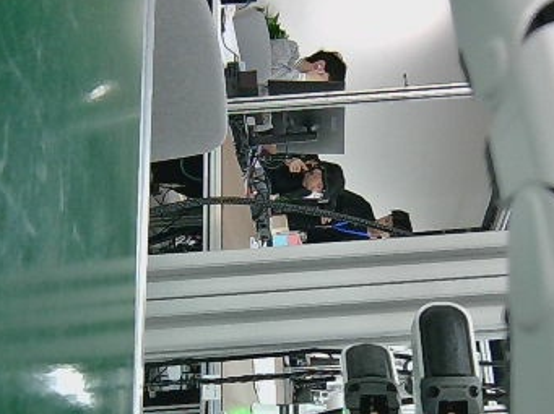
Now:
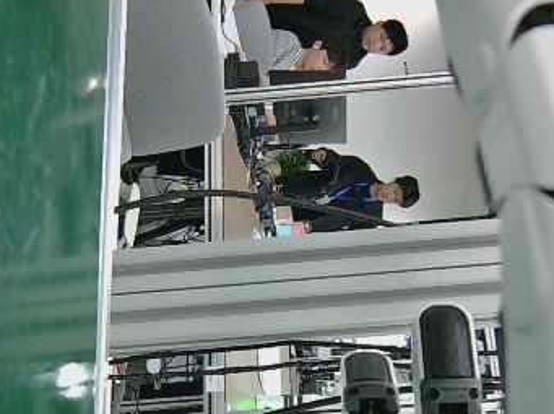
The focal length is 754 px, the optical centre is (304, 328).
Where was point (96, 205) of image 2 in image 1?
[122, 210]
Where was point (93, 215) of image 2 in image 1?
[119, 220]
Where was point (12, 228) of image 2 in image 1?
[49, 231]
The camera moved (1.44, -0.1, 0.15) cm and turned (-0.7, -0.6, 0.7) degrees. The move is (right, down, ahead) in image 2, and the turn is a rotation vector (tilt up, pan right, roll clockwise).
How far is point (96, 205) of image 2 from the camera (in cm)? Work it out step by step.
In image 1: (122, 210)
Lens distortion: small
With the camera's turn undone = (122, 210) rotated by (0.7, 0.6, -0.7) degrees = (129, 203)
Parallax in x = 129 - 96 = 33 px
Pixels from centre = 129 - 304 = -175 px
Depth = (focal length × move right - pixels from centre × move ahead) / parallax = (754 × 1.44 - (-175) × 0.15) / 33 = (1085.76 - (-26.25)) / 33 = 1112.01 / 33 = 33.7 cm
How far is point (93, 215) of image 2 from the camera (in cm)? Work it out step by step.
In image 1: (119, 220)
Lens distortion: small
With the camera's turn undone = (119, 220) rotated by (0.7, 0.6, -0.7) degrees = (126, 213)
Parallax in x = 126 - 93 = 33 px
Pixels from centre = 126 - 304 = -178 px
Depth = (focal length × move right - pixels from centre × move ahead) / parallax = (754 × 1.44 - (-178) × 0.15) / 33 = (1085.76 - (-26.7)) / 33 = 1112.46 / 33 = 33.7 cm
